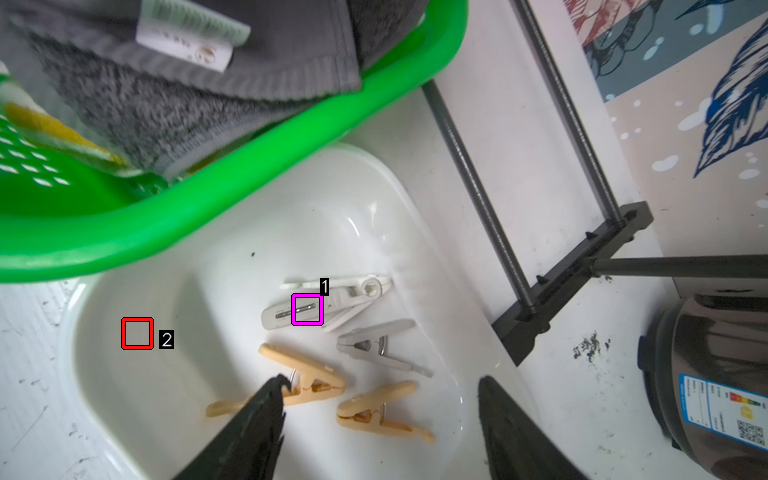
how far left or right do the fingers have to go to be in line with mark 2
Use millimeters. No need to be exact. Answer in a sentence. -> Centering the tool tip on mark 2 calls for a sideways translation of 122 mm to the left.
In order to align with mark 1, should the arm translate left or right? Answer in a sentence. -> To bring the tool in line with mark 1, nudge it left.
